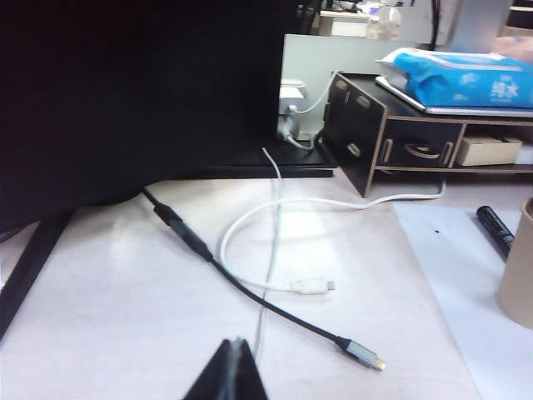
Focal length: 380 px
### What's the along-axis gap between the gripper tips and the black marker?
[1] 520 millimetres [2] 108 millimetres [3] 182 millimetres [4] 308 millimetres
4

